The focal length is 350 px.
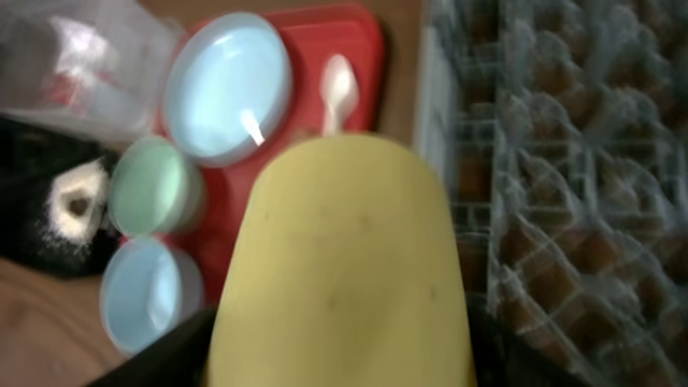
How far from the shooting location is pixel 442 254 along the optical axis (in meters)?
0.087

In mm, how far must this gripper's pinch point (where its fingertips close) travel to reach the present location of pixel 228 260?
331

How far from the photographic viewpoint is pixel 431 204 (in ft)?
0.310

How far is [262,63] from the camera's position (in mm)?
440

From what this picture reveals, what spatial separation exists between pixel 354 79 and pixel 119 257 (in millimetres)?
336

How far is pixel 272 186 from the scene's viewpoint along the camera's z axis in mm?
94

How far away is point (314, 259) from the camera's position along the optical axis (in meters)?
0.074

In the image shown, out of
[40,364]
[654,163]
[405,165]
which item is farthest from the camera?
[40,364]

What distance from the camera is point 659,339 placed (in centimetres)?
23.2

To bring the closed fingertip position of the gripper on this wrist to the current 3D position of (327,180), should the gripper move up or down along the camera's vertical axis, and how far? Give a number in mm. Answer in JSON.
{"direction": "up", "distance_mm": 38}

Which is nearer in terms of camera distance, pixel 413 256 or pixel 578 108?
pixel 413 256

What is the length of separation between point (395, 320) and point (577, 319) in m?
0.252

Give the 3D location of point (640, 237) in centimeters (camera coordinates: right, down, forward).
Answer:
(21.4, 3.2, 24.6)

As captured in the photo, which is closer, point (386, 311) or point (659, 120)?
point (386, 311)

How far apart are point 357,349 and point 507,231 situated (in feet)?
0.824

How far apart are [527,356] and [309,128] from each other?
349 mm

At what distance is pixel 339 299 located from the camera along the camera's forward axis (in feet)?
0.232

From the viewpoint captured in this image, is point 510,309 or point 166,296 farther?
point 166,296

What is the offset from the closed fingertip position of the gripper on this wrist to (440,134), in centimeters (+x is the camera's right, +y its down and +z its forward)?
(7.4, -7.7, 16.3)

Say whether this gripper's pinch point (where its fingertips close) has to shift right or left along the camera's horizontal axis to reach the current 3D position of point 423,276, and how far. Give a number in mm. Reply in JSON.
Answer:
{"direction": "right", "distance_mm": 19}

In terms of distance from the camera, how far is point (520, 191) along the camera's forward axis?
28.1 centimetres

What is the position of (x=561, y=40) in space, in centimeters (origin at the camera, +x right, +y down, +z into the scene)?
(18.9, -13.0, 29.5)

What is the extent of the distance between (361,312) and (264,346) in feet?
0.066

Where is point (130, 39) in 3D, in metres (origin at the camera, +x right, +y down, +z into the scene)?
(-0.263, -0.192, 0.433)

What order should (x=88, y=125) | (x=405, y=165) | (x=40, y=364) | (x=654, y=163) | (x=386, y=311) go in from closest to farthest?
(x=386, y=311) < (x=405, y=165) < (x=654, y=163) < (x=88, y=125) < (x=40, y=364)

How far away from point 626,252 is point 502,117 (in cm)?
13.7

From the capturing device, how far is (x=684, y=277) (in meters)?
0.234
